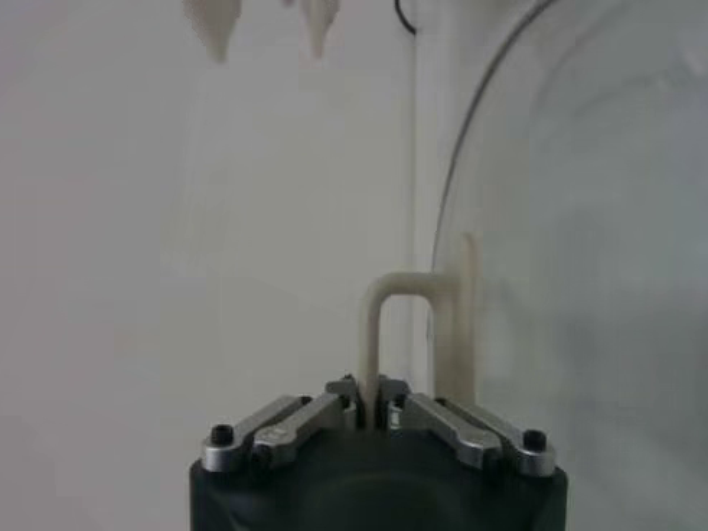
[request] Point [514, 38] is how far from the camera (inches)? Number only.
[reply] 12.0
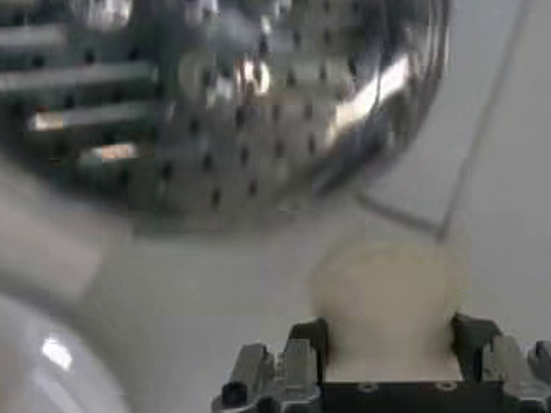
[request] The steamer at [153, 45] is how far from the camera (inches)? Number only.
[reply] 13.2
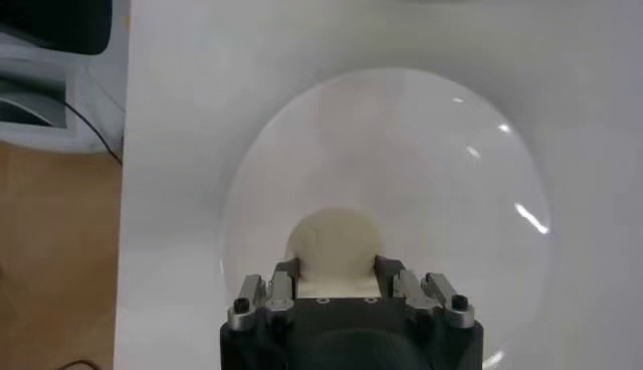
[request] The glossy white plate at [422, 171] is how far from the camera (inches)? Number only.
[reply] 12.7
